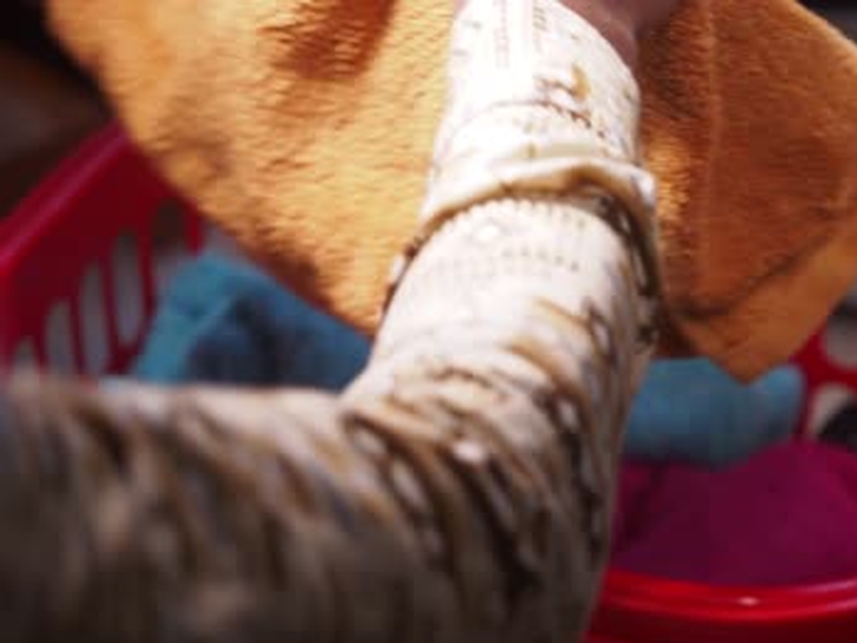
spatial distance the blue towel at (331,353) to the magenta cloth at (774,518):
10.4 inches.
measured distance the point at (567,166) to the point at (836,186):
10.1 inches.
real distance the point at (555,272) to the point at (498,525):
3.6 inches.
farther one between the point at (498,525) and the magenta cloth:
The magenta cloth.
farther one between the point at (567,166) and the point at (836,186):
The point at (836,186).
